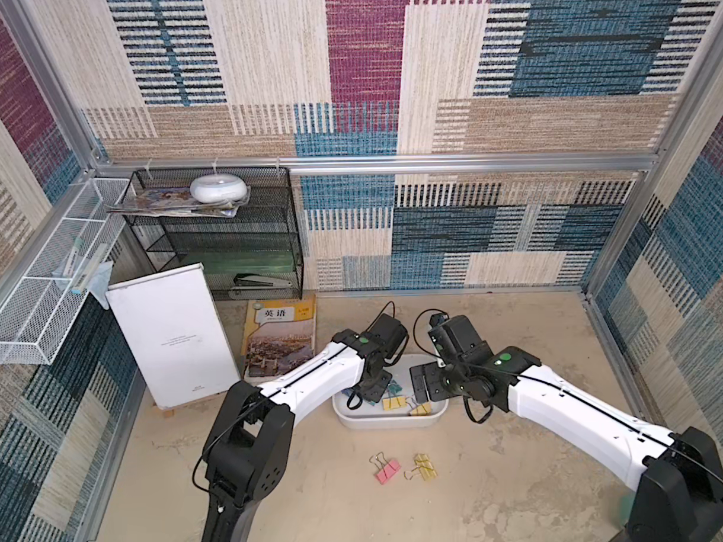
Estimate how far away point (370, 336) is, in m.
0.785
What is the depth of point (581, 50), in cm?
80.8
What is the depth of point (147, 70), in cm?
81.8
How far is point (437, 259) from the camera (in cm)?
119.3
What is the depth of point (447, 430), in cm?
97.2
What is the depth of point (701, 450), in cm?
45.4
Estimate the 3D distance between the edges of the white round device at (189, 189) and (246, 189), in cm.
11.1
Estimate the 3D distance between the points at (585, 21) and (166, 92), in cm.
76.0
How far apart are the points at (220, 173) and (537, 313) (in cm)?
84.5
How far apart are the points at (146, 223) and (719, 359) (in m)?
1.247
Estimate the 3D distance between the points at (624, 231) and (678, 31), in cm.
42.6
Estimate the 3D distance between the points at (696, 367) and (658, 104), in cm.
52.6
